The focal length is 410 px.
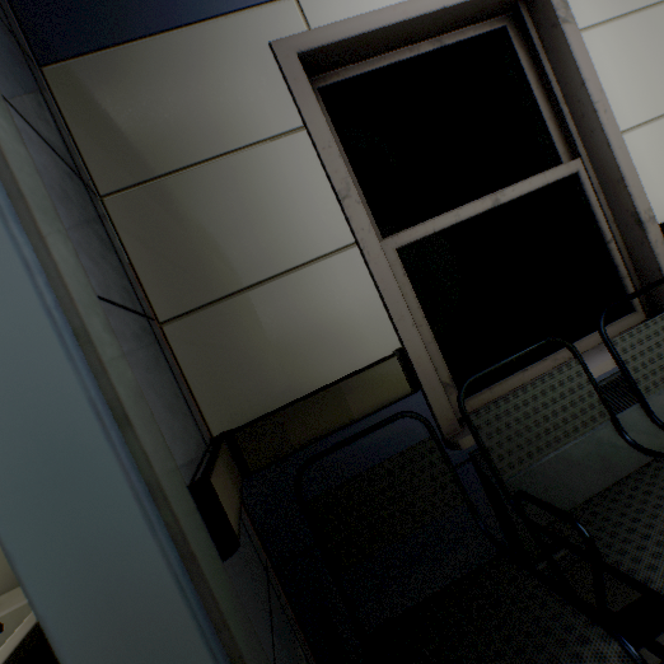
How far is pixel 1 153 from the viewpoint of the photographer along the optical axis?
68 cm

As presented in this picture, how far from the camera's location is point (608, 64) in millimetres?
1945

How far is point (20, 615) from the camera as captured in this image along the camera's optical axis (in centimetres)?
112

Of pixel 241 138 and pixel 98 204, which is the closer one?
pixel 98 204

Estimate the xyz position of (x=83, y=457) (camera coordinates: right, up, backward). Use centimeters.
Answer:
(-39, -20, -62)

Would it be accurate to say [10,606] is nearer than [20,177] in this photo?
No

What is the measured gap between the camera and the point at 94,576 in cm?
61

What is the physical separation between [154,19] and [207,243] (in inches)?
33.9

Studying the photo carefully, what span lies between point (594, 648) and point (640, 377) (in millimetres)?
1080

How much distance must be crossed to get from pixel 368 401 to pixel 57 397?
110 centimetres

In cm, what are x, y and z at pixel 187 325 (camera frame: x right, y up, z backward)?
(-54, 2, -150)

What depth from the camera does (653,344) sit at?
1.64m

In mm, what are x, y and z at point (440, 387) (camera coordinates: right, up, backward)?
(438, -228, -1651)

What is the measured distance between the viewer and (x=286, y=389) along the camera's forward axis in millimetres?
1553

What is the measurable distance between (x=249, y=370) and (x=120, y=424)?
0.85 m

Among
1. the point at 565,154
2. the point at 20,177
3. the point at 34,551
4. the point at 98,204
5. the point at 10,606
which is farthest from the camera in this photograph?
the point at 565,154

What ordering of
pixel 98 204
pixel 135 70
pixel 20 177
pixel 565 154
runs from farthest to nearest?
pixel 565 154 > pixel 135 70 > pixel 98 204 > pixel 20 177

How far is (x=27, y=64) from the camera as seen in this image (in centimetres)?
132

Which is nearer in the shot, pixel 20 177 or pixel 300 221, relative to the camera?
pixel 20 177

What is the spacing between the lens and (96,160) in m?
1.48

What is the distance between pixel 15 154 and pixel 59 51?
1.09 metres

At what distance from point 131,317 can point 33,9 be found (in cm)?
126

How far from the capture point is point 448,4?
1.78 meters
